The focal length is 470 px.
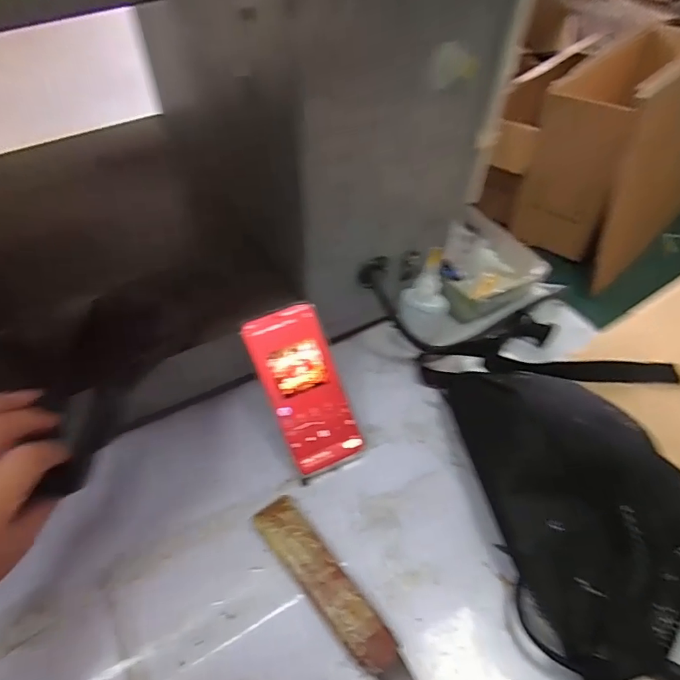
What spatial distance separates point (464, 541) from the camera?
0.408m

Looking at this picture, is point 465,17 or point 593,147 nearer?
point 465,17

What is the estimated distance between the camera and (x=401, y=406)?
0.501 metres

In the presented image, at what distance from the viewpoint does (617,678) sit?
320 mm

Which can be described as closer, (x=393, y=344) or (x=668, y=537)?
(x=668, y=537)

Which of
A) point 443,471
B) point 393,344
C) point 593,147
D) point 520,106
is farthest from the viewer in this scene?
point 520,106

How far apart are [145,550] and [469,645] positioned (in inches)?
11.35

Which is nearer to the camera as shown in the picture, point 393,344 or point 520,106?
point 393,344

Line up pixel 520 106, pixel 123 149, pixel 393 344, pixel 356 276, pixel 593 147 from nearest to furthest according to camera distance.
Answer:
pixel 356 276, pixel 393 344, pixel 123 149, pixel 593 147, pixel 520 106

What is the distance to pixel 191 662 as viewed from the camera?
13.33 inches

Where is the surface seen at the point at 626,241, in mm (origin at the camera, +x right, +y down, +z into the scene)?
(1004, -335, 1783)

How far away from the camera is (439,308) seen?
1.684 ft

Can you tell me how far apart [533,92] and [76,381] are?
1865mm

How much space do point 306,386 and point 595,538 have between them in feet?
0.882

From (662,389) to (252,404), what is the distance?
429 mm

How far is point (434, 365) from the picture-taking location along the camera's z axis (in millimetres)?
544

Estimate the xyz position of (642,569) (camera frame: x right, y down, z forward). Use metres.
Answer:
(0.217, 0.168, 0.339)

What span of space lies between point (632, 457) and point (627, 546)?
2.58 inches

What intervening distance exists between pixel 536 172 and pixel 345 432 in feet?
5.624

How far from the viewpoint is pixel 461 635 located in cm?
35.8

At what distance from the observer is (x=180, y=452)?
455 millimetres

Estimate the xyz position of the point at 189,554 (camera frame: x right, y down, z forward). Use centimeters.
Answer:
(-13.9, 19.9, 40.3)

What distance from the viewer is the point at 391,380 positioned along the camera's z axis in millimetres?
522
